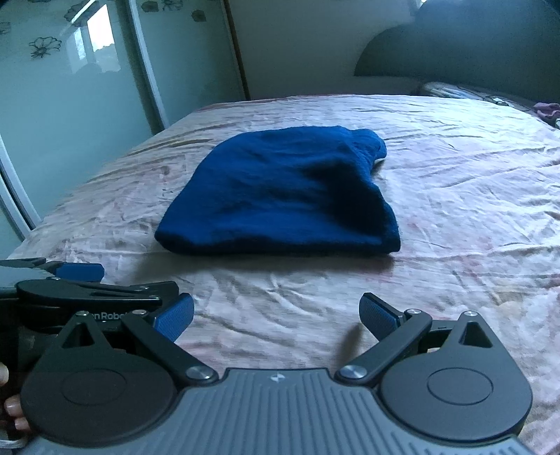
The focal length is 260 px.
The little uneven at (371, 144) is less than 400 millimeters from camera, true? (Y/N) Y
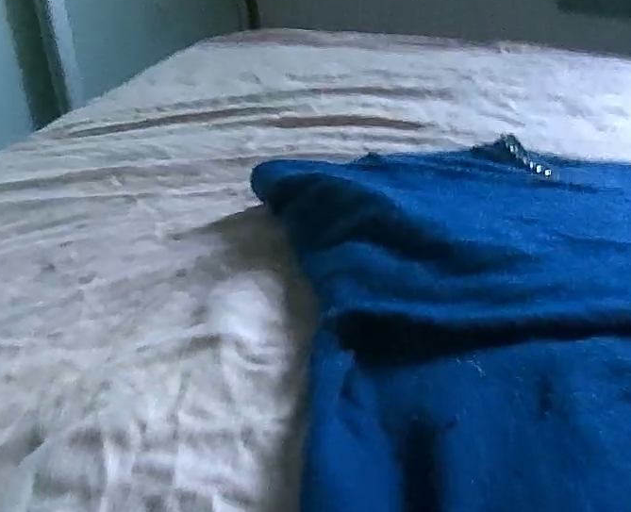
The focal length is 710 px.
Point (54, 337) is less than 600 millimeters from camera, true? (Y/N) Y
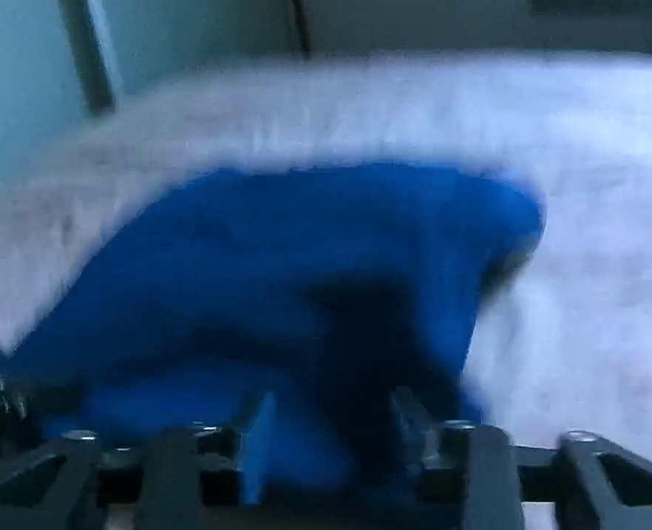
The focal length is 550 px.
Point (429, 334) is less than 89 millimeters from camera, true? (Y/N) N
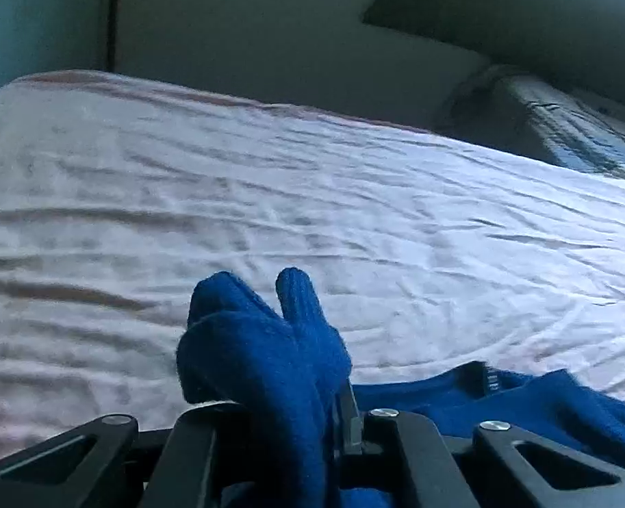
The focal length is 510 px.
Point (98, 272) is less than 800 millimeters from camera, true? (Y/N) Y
